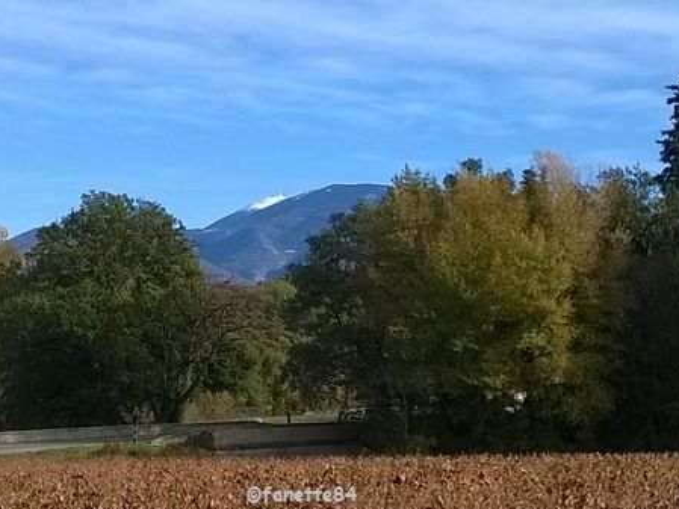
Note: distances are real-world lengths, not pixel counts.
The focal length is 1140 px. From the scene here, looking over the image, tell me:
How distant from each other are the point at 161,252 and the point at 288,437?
17756mm

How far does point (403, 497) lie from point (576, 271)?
32.1 meters

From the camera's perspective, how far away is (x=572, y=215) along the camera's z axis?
4482cm

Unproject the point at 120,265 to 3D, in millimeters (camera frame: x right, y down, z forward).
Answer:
(-12075, 583, 62484)

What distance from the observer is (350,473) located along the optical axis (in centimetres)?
1795

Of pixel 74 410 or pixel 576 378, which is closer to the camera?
pixel 576 378

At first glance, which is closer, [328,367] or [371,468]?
[371,468]

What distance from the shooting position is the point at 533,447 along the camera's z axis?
4263 cm

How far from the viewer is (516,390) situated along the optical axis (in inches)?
1700

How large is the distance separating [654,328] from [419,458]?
20064mm

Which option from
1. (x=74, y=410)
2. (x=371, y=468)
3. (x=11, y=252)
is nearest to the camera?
(x=371, y=468)

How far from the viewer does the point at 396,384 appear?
4554 cm

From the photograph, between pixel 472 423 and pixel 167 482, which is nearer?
pixel 167 482

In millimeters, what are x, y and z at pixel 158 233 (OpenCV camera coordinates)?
(-10277, -1199, 64325)

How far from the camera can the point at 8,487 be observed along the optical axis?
56.0 ft

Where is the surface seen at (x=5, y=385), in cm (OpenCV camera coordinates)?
(-1891, 745, 6398)

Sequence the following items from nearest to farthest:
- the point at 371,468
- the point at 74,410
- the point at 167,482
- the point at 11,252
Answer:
the point at 167,482
the point at 371,468
the point at 74,410
the point at 11,252

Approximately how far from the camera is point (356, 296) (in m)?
48.4

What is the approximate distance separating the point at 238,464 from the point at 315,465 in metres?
2.78

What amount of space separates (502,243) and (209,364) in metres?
23.6

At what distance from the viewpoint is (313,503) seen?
1288 centimetres

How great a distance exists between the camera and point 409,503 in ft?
41.2

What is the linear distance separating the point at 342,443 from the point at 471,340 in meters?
9.55
